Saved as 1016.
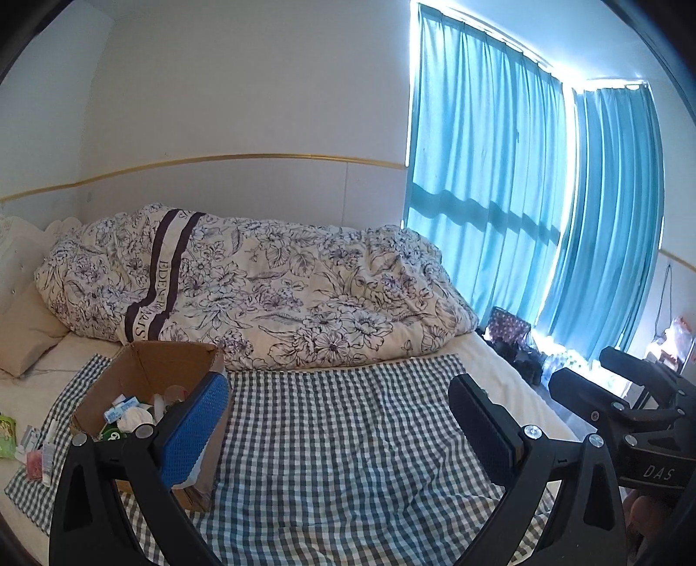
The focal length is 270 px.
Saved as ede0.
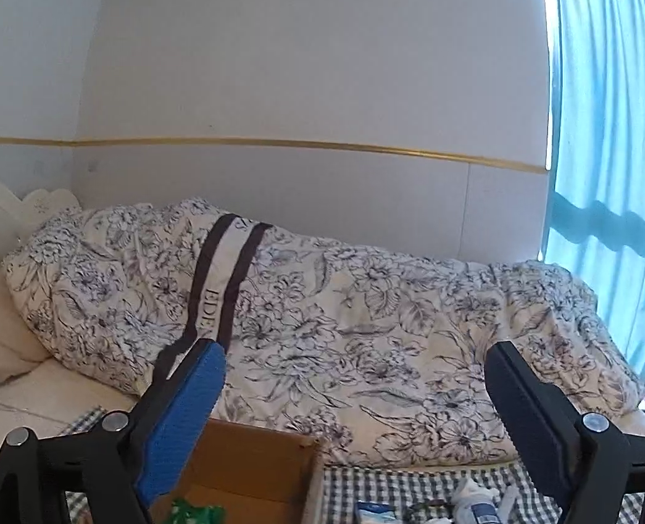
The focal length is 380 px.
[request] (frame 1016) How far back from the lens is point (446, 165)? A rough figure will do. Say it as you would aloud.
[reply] one hundred thirty-eight centimetres
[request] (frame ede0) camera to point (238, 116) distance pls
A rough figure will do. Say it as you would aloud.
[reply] one hundred thirty-seven centimetres
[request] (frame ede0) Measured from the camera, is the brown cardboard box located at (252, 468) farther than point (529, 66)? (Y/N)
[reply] N
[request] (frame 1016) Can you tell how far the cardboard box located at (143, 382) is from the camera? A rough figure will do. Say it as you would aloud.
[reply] forty-seven centimetres
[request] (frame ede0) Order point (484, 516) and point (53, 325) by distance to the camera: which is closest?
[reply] point (484, 516)
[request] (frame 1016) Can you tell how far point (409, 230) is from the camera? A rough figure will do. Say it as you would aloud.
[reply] one hundred four centimetres
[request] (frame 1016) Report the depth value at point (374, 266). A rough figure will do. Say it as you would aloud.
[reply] eighty-five centimetres
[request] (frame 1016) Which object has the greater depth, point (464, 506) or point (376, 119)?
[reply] point (376, 119)
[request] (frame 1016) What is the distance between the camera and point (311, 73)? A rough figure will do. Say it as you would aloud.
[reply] one hundred three centimetres
